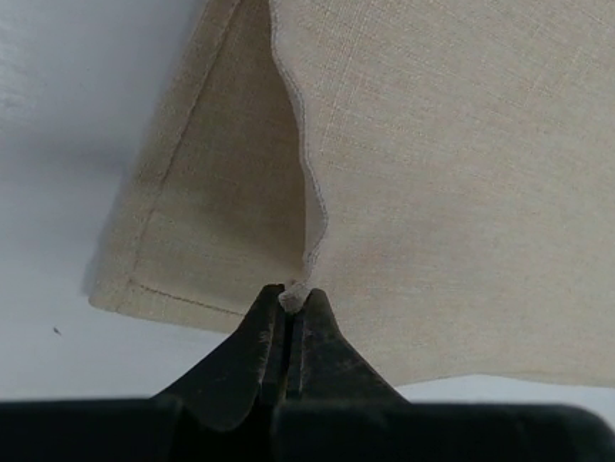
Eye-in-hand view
From where this photo was taken, how far away is the point at (x=343, y=37), in inches?
Approximately 6.2 in.
How far is it from the point at (x=400, y=100) over to the point at (x=343, y=37), in inches?
Approximately 1.1 in.
Distance of the point at (x=595, y=253) from the lens, in inches?
Approximately 9.4 in.
Calculate the distance from the point at (x=447, y=109) to the point at (x=555, y=380). In inches, please.
Approximately 7.1 in.
